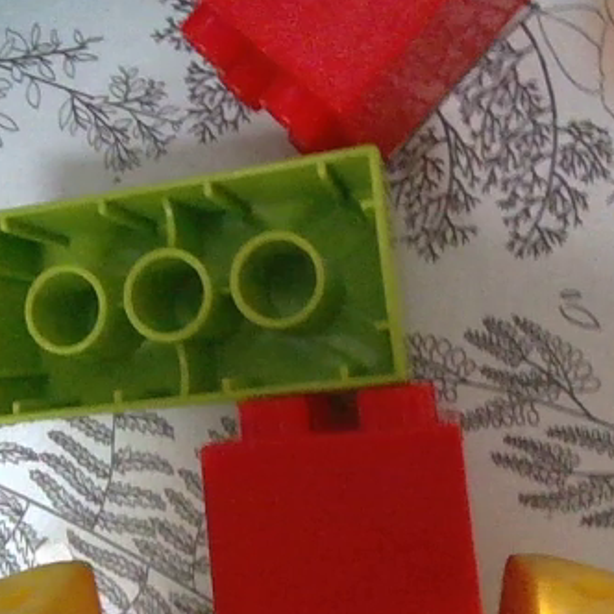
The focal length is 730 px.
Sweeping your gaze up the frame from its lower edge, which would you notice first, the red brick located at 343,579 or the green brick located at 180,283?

the red brick

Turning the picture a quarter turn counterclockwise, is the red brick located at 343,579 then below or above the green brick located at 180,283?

above

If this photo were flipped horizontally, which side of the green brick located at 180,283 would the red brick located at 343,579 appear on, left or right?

left

